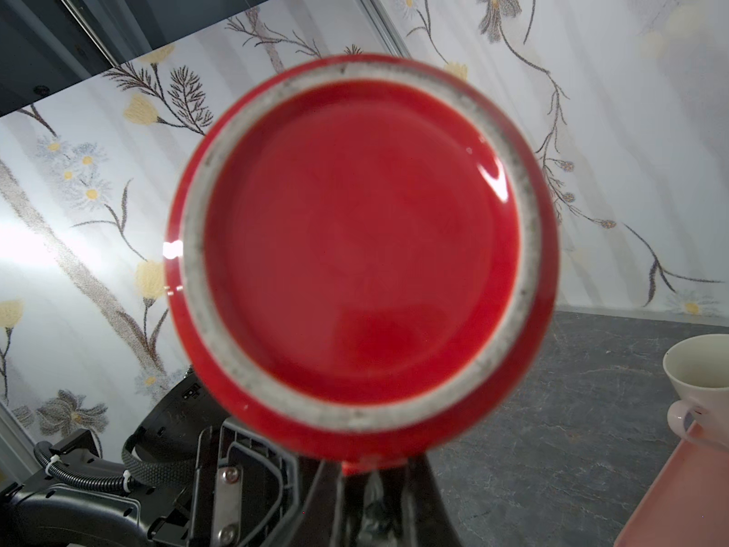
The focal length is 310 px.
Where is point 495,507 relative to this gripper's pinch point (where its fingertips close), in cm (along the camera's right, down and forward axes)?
(18.6, 26.6, 35.0)

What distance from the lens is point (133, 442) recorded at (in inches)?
8.28

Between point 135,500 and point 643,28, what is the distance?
69.2 centimetres

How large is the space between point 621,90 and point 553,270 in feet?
1.864

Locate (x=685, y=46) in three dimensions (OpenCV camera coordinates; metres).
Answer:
(0.402, -0.267, 0.361)

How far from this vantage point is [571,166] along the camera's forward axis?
56.6 cm

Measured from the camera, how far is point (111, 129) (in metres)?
0.610

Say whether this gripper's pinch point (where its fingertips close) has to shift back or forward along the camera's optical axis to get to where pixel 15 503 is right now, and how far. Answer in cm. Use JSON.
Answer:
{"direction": "forward", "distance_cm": 12.0}

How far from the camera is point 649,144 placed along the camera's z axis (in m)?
0.447

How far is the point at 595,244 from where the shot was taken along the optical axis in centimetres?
61.2

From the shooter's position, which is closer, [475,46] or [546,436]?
[546,436]

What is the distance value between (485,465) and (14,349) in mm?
835

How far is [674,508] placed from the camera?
31.9 cm

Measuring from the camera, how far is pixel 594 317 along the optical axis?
64.0cm

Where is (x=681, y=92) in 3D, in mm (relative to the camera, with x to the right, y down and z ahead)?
(423, -226, 387)

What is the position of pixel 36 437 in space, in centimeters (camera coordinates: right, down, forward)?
(-57.5, 26.9, 57.5)

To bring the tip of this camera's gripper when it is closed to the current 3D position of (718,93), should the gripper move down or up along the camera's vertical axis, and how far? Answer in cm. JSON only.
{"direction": "up", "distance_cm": 25.8}

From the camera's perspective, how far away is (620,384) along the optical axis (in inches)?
18.81

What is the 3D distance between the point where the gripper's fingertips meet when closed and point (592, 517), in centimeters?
43.8

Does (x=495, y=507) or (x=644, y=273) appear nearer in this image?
(x=495, y=507)

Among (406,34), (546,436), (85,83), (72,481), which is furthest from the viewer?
(406,34)

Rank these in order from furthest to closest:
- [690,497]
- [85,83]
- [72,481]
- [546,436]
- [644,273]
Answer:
[85,83] > [644,273] > [546,436] > [690,497] > [72,481]

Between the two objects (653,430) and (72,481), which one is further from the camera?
(653,430)

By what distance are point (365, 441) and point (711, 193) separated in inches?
24.51

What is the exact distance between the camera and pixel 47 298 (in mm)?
582

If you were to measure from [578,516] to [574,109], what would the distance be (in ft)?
1.853

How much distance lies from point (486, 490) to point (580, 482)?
0.434ft
